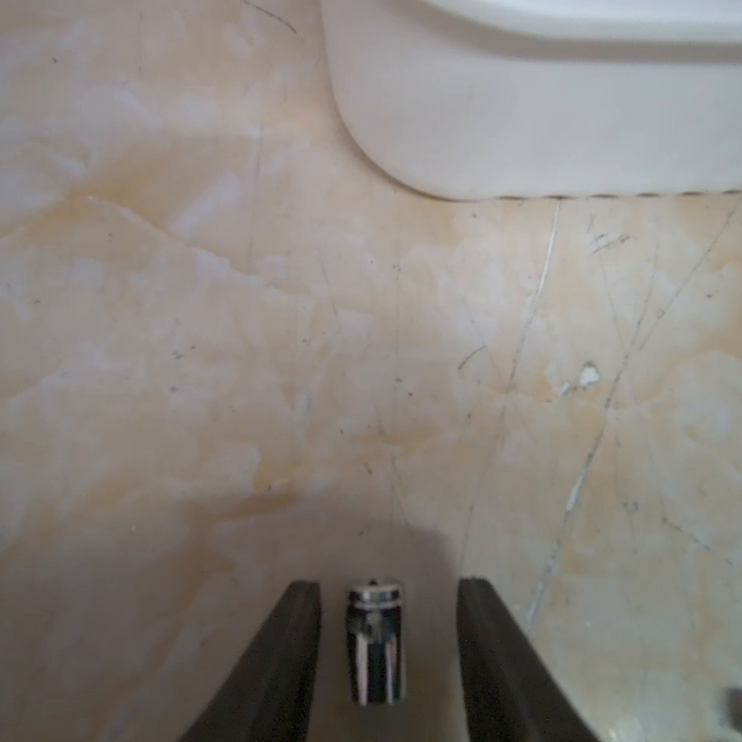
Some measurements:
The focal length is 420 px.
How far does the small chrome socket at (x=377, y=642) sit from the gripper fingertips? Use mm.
Around 8mm, I'd say.
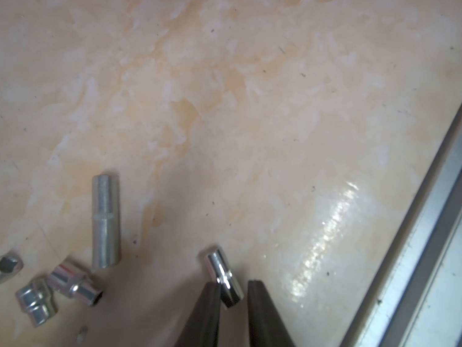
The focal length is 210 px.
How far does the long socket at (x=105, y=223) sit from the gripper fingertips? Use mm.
Around 72mm, I'd say.
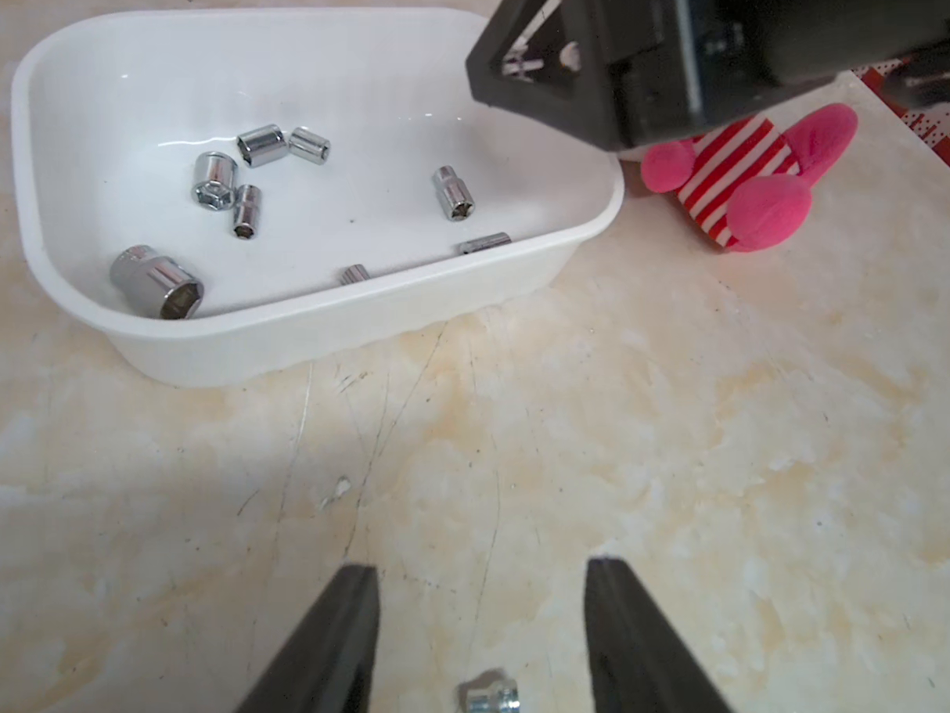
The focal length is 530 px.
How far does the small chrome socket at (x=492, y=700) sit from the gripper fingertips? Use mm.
Around 121mm, I'd say.
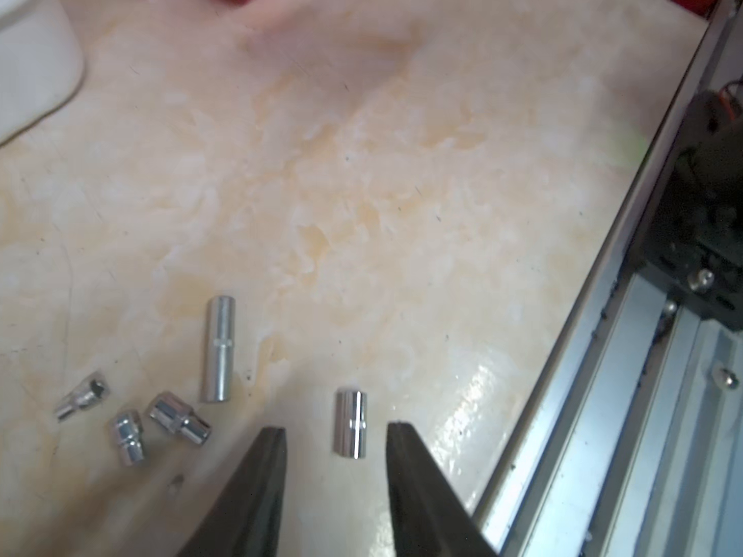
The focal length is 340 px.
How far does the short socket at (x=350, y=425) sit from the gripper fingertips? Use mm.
Around 71mm, I'd say.
